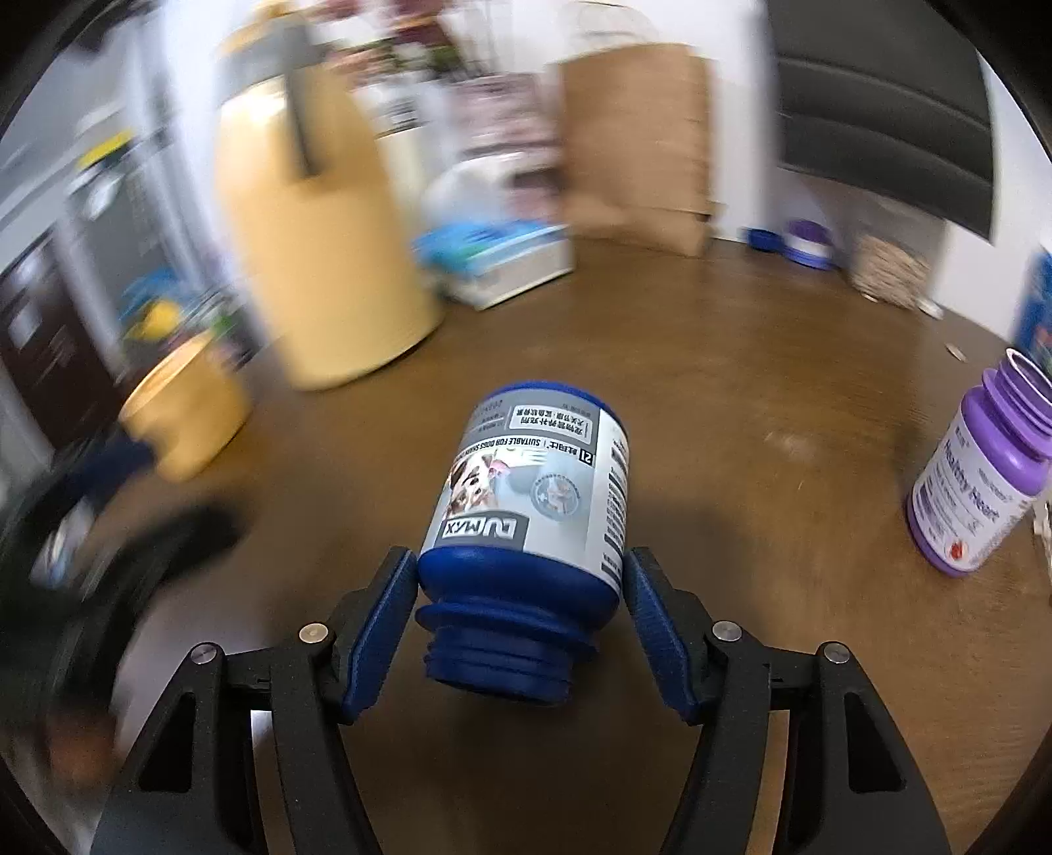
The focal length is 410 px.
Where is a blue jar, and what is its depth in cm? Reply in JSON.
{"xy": [524, 544], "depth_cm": 9.8}
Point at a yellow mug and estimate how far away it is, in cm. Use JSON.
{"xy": [188, 408], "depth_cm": 23.0}
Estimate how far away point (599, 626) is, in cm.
10.5
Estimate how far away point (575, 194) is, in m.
0.448
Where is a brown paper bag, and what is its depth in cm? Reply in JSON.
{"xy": [637, 146], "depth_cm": 34.8}
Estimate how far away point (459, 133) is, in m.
0.407
